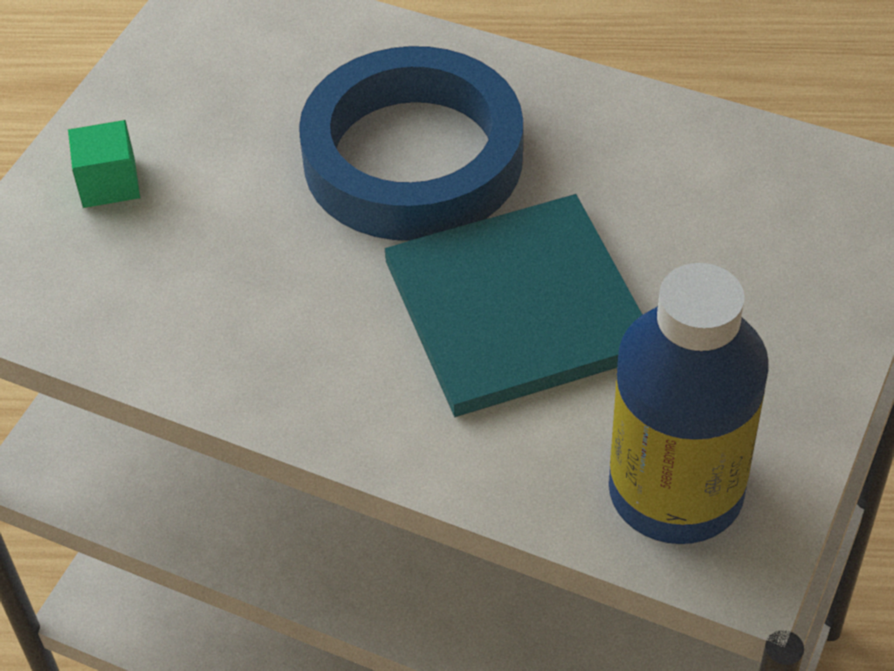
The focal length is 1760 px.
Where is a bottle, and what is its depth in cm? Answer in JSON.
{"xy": [687, 409], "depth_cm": 63.9}
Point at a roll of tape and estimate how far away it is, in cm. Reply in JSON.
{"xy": [410, 85], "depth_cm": 85.8}
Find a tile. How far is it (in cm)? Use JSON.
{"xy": [514, 303], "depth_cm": 77.4}
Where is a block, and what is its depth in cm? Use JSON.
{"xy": [103, 163], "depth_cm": 81.0}
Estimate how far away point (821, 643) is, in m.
1.16
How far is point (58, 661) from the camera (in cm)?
118.4
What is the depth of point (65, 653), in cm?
102.2
